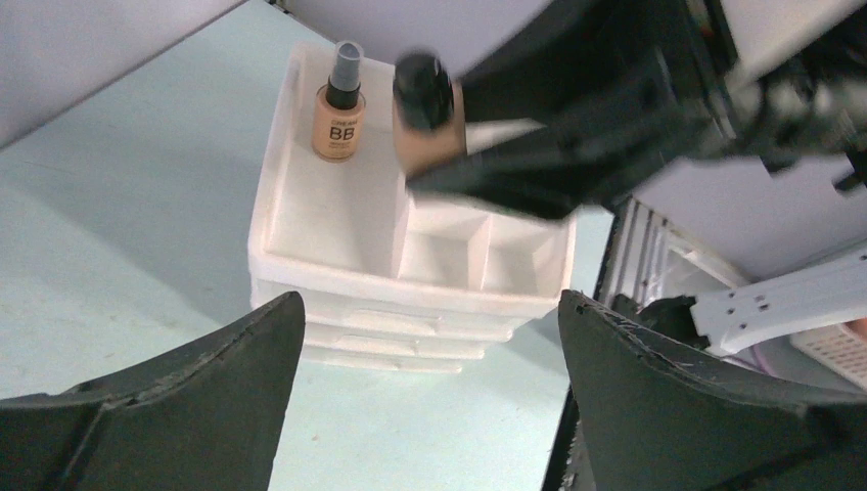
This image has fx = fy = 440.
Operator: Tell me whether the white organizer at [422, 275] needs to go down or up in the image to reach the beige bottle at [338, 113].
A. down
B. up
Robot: B
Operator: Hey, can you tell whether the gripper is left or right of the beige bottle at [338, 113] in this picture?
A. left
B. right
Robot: B
